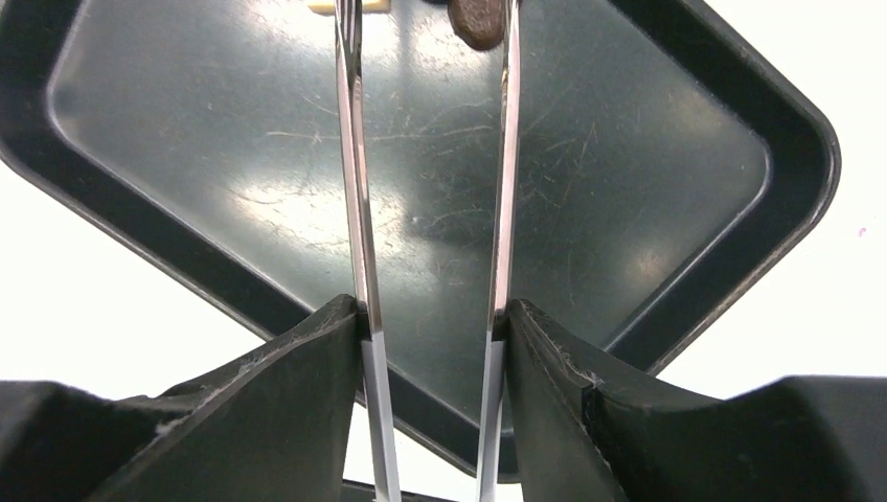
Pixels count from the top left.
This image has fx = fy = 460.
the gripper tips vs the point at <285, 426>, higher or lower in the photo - Higher
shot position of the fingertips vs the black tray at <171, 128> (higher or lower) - Lower
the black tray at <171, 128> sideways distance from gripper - 13 cm left
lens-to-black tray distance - 23 cm
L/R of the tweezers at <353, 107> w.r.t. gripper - Left
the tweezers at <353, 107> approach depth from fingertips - 3 cm
